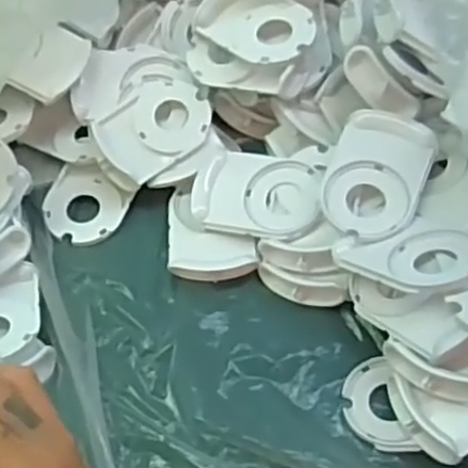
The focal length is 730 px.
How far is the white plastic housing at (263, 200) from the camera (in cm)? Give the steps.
Edge pixels: (191, 190), (320, 206)
Physical span ≈ 8.3 cm
Span in pixels = √((320 − 191)² + (206 − 190)²) = 130 px
Distance from the camera = focal length × physical span / span in pixels = 730 × 8.3 / 130 = 46.6 cm
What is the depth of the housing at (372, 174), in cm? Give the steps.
Edge pixels: (395, 115), (351, 233)
Physical span ≈ 7.6 cm
Span in pixels = √((395 − 351)² + (233 − 115)²) = 126 px
Distance from the camera = focal length × physical span / span in pixels = 730 × 7.6 / 126 = 44.0 cm
